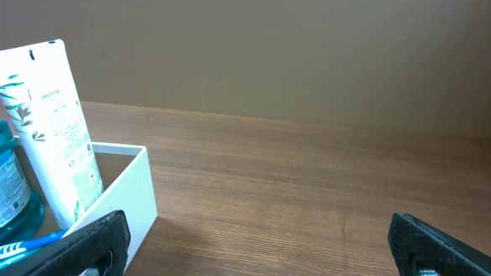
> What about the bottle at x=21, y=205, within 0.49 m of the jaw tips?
Yes.
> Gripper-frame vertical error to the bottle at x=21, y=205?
0.124 m down.
